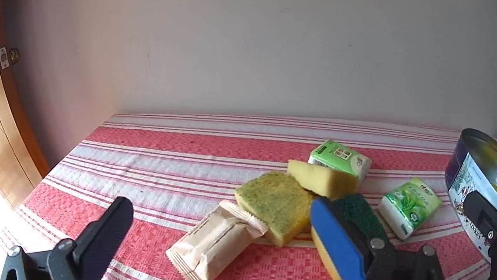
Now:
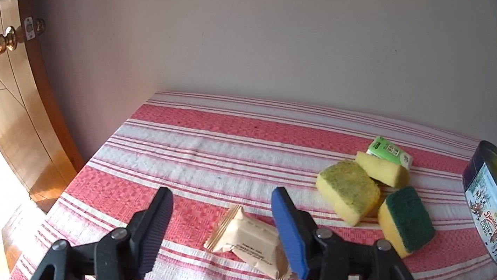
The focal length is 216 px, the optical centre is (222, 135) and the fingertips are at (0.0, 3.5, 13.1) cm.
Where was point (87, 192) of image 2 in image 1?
[37, 204]
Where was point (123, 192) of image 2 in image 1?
[62, 204]
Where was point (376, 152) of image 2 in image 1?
[320, 158]
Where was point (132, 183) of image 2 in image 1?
[71, 196]
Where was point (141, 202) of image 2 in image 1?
[74, 212]
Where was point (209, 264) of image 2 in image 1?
[112, 269]
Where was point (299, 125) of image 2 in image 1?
[239, 137]
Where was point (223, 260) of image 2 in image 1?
[125, 268]
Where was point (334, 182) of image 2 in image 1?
[252, 198]
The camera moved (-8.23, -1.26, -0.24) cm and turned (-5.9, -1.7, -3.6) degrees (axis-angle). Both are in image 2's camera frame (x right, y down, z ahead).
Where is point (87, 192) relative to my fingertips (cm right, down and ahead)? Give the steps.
Same point in image 1: (37, 204)
Lens distortion: too large to triangulate
Estimated depth ≈ 20.9 cm
Right of the camera ≈ -15.7 cm
Down from the camera ≈ 6.7 cm
From the fingertips = (right, down, depth) - fingertips = (-15.7, 6.7, 20.9) - (0.0, 3.5, 13.1) = (-15.7, 3.2, 7.8) cm
Between the fingers? no
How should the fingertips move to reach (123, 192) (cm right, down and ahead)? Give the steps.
Same point in image 1: (62, 204)
Lens distortion: too large to triangulate
Estimated depth ≈ 21.3 cm
Right of the camera ≈ -10.9 cm
Down from the camera ≈ 6.3 cm
From the fingertips = (right, down, depth) - fingertips = (-10.9, 6.3, 21.3) - (0.0, 3.5, 13.1) = (-10.9, 2.8, 8.2) cm
Between the fingers? no
